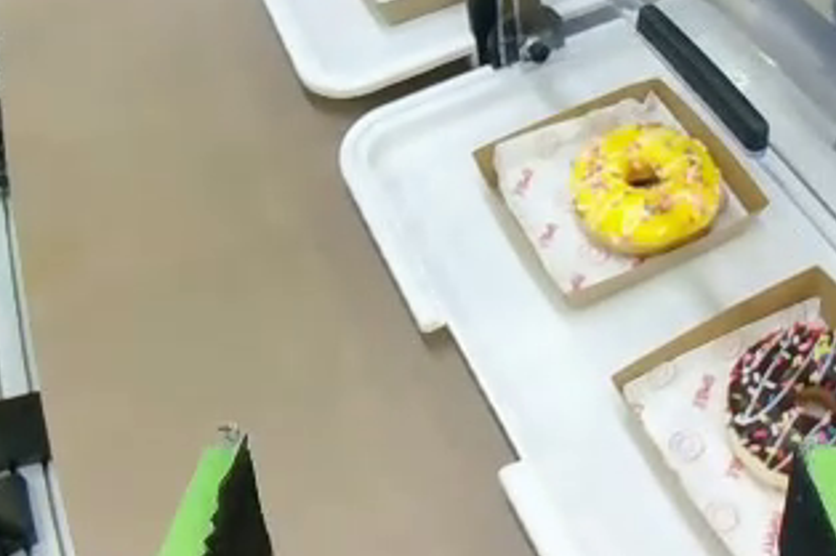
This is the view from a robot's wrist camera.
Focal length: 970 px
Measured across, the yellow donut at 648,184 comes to 9.1 centimeters.
